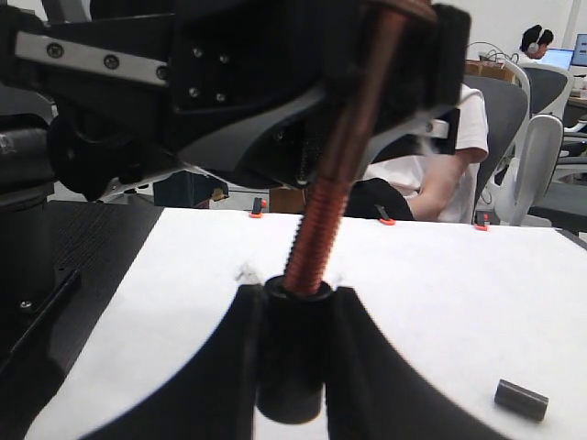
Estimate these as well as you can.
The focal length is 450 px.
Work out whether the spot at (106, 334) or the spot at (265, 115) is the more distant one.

the spot at (106, 334)

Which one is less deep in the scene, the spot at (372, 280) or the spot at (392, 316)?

the spot at (392, 316)

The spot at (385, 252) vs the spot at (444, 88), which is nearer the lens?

the spot at (444, 88)

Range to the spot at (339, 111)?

9.5cm

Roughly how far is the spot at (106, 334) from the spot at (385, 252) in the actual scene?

33.3cm

